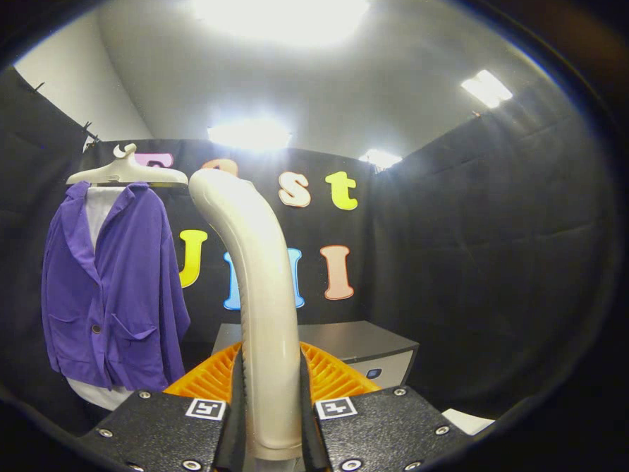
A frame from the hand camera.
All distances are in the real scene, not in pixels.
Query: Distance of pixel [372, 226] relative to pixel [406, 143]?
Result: about 2.72 m
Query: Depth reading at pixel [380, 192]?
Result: about 1.30 m
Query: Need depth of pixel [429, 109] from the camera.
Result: about 2.24 m
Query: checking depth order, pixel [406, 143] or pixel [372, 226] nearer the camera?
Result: pixel [372, 226]
